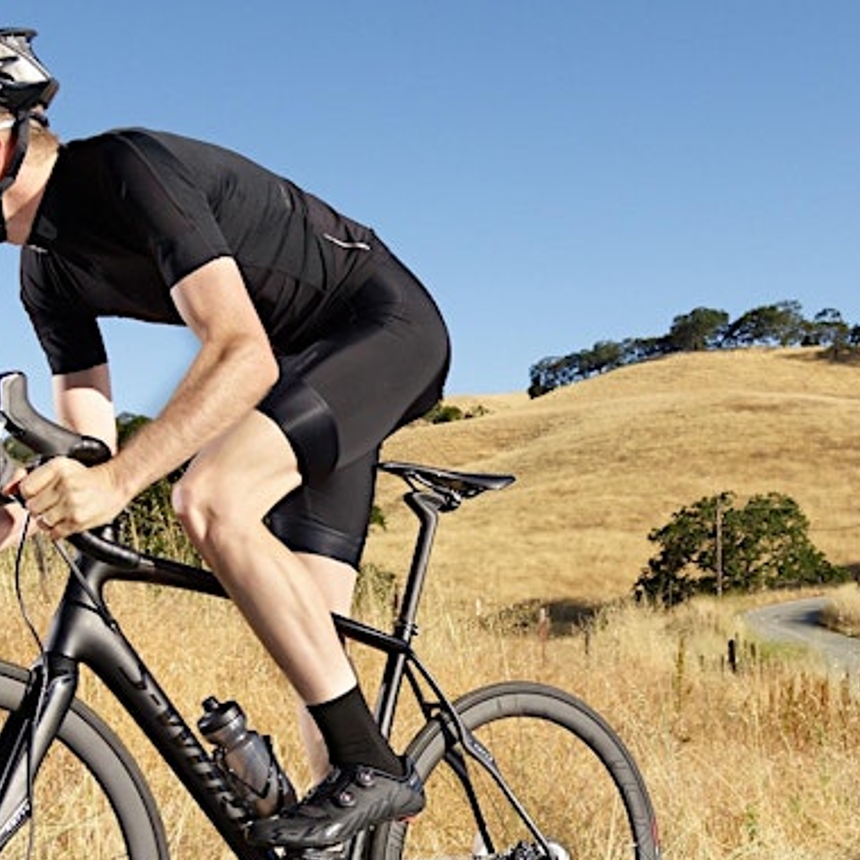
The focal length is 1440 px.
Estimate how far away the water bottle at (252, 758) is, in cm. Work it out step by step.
Edge pixels: (208, 698), (282, 810)
True size ≈ 24.8 cm
Size in pixels = √((282 − 208)² + (810 − 698)²) = 134 px
Distance = focal length × true size ÷ size in pixels = 1440 × 24.8 ÷ 134 = 266.5 cm
